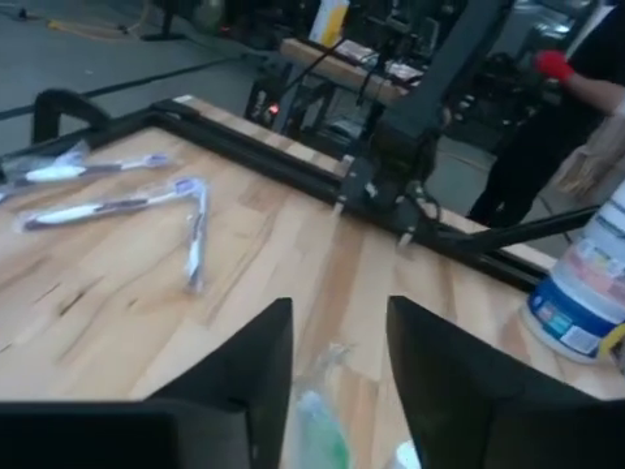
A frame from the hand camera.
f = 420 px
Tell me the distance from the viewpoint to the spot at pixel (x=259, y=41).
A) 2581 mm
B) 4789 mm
B
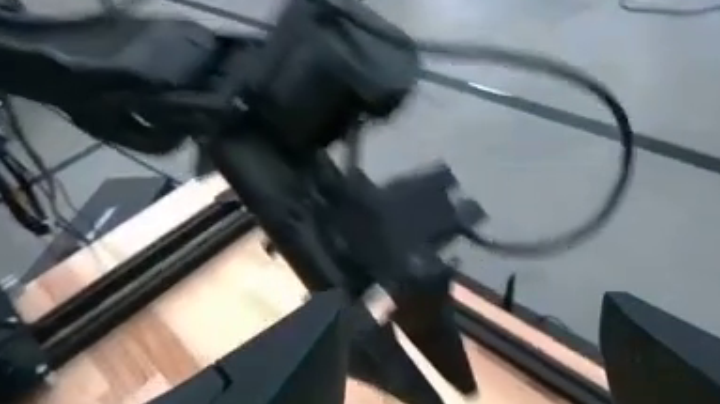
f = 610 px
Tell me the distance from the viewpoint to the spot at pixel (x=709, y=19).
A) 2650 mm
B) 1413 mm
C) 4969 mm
A
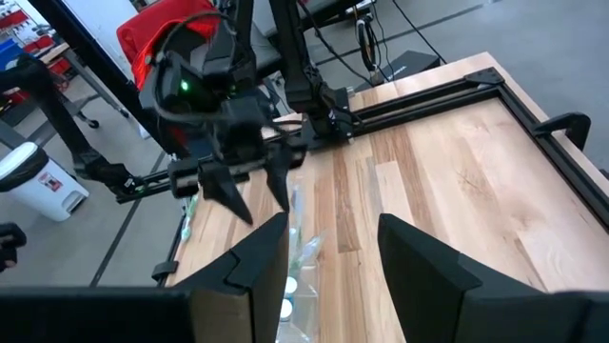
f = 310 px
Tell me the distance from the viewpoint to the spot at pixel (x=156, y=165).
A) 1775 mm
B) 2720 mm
B
